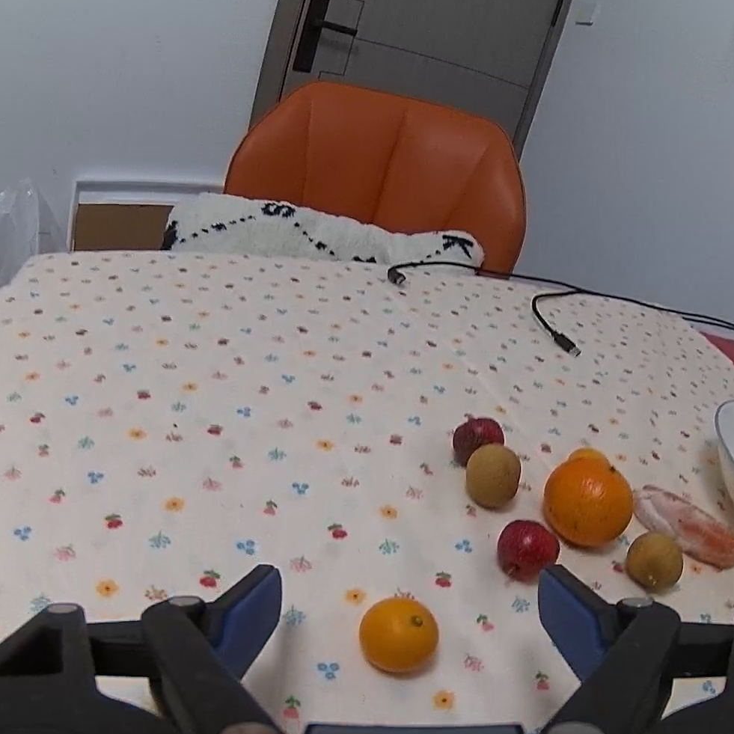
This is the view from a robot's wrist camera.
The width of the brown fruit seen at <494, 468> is 25 millimetres.
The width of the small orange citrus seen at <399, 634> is 25 millimetres.
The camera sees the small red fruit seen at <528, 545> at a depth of 214 millimetres.
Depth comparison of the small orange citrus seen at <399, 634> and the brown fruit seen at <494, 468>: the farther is the brown fruit.
